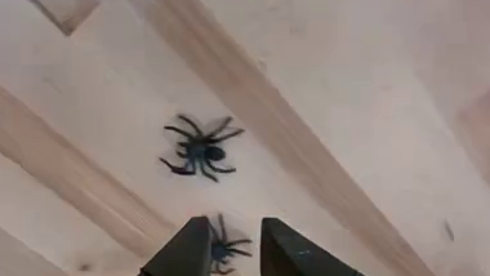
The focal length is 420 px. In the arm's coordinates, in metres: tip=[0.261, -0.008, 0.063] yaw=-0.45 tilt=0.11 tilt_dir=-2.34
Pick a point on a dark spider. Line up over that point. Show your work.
Dark spider: at (201, 152)
Going straight down, the gripper lands at: (235, 137)
Gap right in the image ≈ -0.014 m
Gap up in the image ≈ -0.006 m
Image right, in the arm's axes = (cos(yaw), sin(yaw)) = (cos(-0.45), sin(-0.45)) = (0.900, -0.435)
Image up, in the arm's axes = (-sin(yaw), cos(yaw)) = (0.435, 0.900)
Move = gap right × image right + gap up × image up = -0.014 × (0.900, -0.435) + (-0.006) × (0.435, 0.900) = (-0.015, 0.001) m
Target = tip + move = (0.261, -0.008) + (-0.015, 0.001) = (0.246, -0.007) m
Length of the move = √((-0.015)² + 0.001²) = 0.015 m
Already lined up (within 0.02 m)? 0.015 < 0.02, so yes
